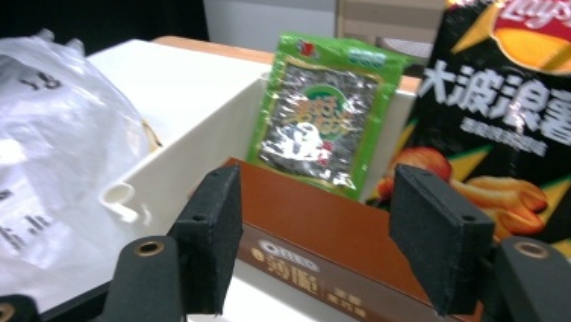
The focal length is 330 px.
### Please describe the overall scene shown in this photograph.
A black two-fingered gripper is positioned over a long brown box that rests in a white container. A green snack packet and a black bag of chips stand behind the box. A translucent white plastic bag lies to the left.

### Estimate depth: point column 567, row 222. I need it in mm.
158 mm

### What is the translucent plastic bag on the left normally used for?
It is normally used for carrying goods.

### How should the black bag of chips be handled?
It should be held gently to avoid crushing the contents.

